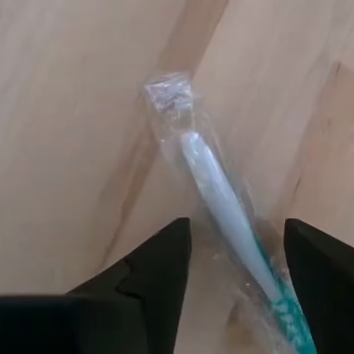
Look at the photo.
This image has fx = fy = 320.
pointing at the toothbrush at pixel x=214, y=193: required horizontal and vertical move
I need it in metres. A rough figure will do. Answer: Left by 0.01 meters and up by 0.02 meters.
